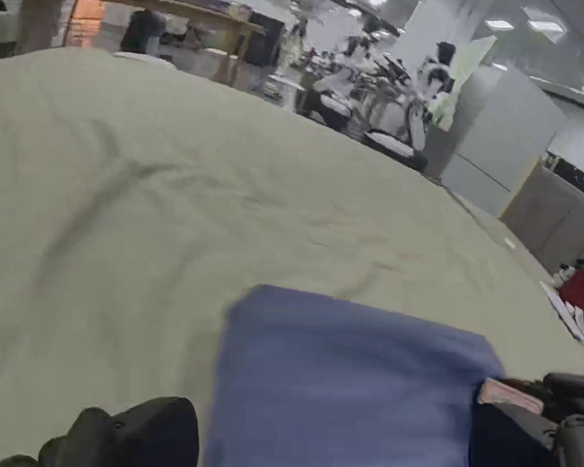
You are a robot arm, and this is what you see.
Is point (x=572, y=300) nearer the camera than point (x=381, y=248), or is it the reverse?
Point (x=381, y=248)

How far away does point (x=363, y=43) sit from the point where this was shot (mm)?
3111 millimetres

Depth to point (x=457, y=113), please. Give it in mm.
3138 millimetres

So how far away from us is point (x=215, y=152) in this picture (mm)?
469 millimetres

